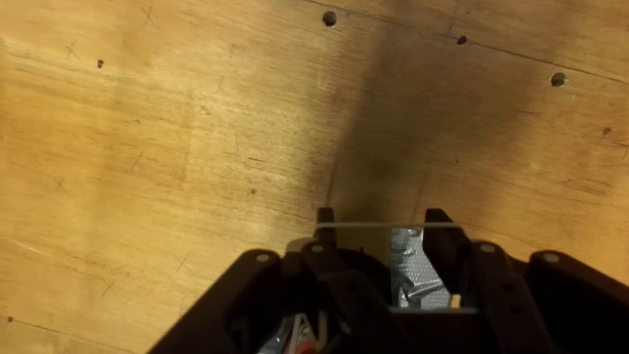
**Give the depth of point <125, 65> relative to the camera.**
approx. 25.2cm

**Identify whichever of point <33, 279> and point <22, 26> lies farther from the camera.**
point <33, 279>

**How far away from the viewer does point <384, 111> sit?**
approx. 24.5cm

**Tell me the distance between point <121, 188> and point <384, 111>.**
approx. 20.2cm

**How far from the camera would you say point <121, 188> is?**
approx. 27.2cm

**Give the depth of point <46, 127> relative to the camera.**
approx. 26.6cm

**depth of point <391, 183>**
approx. 25.5cm

